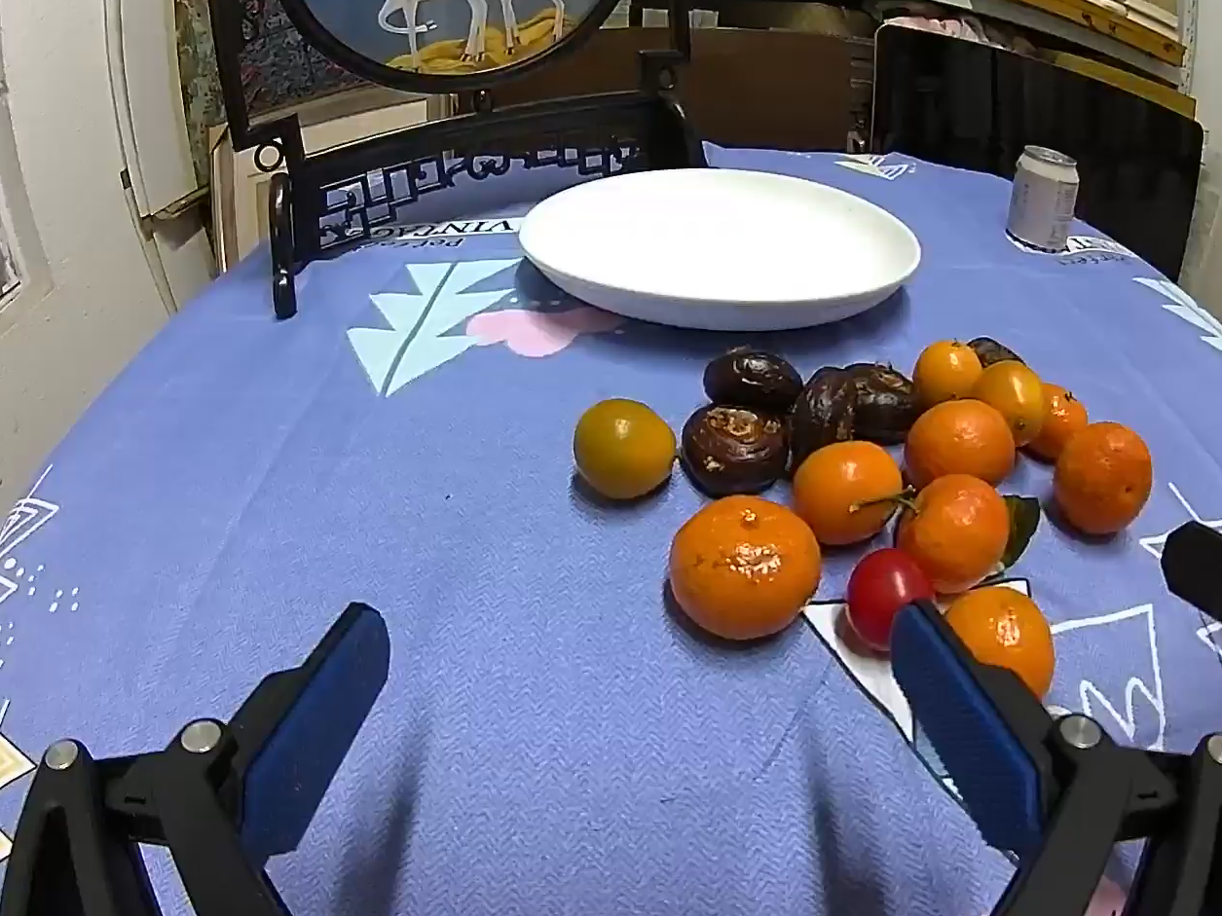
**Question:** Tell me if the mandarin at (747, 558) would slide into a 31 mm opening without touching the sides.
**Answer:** No.

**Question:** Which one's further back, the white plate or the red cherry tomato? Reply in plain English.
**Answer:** Of the white plate and the red cherry tomato, the one farther from the camera is the white plate.

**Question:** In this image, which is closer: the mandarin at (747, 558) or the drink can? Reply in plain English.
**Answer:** Of the mandarin at (747, 558) and the drink can, the lower depth value goes to the mandarin.

